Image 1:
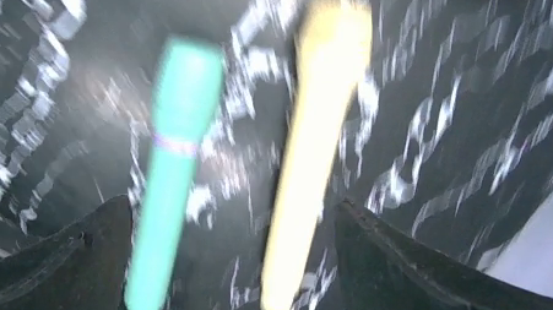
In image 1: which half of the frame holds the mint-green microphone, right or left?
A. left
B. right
A.
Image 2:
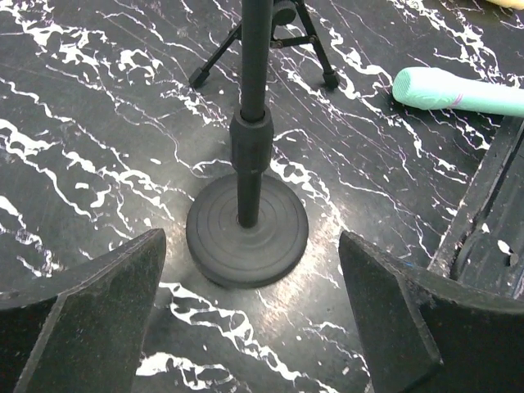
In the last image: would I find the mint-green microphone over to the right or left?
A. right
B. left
A.
